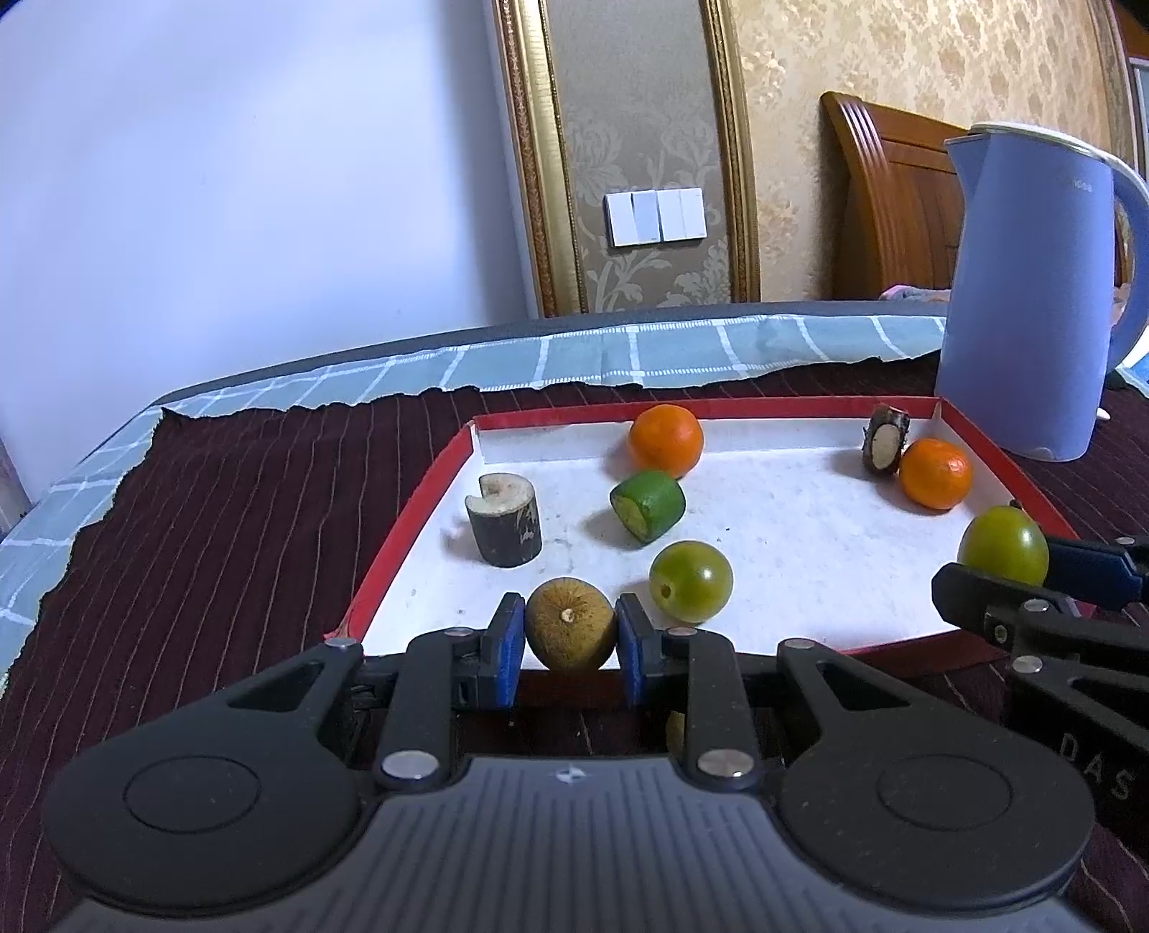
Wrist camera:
The physical width of the green fruit at (691, 578) comes out to 3 centimeters.
In terms of distance to the camera, between the light blue checked cloth at (664, 354) and the blue kettle the larger belongs to the light blue checked cloth.
